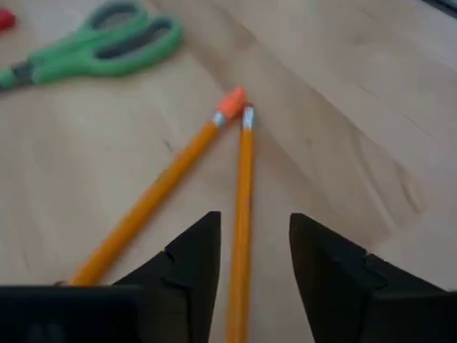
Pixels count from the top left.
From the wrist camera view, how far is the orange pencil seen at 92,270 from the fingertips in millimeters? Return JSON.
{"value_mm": 70}
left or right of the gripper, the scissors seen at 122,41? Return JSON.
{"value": "left"}
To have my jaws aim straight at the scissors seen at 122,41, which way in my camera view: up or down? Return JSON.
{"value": "up"}
